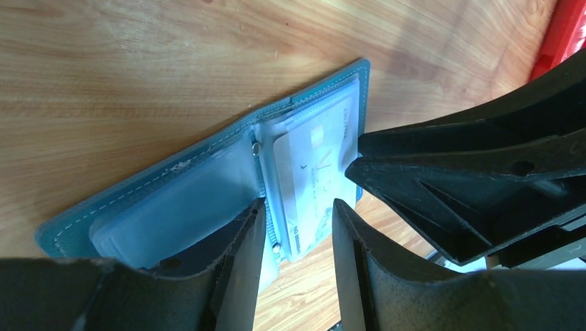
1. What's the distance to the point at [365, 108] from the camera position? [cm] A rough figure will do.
approximately 18 cm
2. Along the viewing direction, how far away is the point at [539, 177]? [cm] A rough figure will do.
approximately 11 cm
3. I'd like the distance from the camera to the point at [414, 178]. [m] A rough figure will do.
approximately 0.15 m
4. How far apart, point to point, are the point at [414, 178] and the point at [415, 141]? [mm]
approximately 27 mm
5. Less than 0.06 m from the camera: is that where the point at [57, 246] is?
no
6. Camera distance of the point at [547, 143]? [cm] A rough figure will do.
approximately 12 cm
